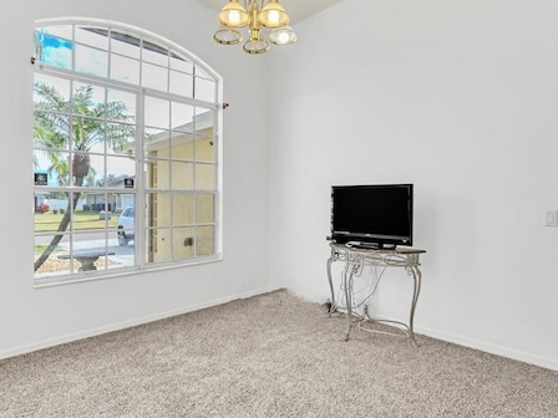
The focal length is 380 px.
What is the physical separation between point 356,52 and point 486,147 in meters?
1.67

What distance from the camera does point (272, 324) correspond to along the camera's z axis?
3711 millimetres

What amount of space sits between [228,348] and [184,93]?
8.87ft

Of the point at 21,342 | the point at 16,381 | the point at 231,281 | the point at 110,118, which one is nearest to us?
the point at 16,381

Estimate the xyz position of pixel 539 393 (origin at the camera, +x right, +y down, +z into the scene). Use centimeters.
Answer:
(163, 116, 242)

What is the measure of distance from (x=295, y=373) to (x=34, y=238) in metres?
2.33

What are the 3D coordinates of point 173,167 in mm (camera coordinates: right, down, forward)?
(-1138, -454, 4139)

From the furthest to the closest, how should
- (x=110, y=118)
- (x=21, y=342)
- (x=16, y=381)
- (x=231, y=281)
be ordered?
1. (x=231, y=281)
2. (x=110, y=118)
3. (x=21, y=342)
4. (x=16, y=381)

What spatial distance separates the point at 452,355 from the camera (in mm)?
2987

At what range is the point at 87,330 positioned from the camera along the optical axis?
11.1 feet

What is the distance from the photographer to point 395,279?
3679 millimetres

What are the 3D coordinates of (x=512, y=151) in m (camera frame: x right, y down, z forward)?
(1.79, -0.45, 2.92)

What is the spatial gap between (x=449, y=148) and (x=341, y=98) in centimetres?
131

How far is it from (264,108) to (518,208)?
3.07m

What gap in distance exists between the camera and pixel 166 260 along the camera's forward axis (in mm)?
4069

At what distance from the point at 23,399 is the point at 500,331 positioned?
11.0ft

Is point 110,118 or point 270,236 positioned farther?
point 270,236

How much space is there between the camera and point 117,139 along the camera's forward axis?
3661 mm

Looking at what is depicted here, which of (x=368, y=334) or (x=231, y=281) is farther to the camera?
(x=231, y=281)

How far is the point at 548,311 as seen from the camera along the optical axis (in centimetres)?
279

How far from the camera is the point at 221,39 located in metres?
2.63

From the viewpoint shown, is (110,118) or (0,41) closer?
(0,41)

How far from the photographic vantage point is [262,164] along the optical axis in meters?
4.84
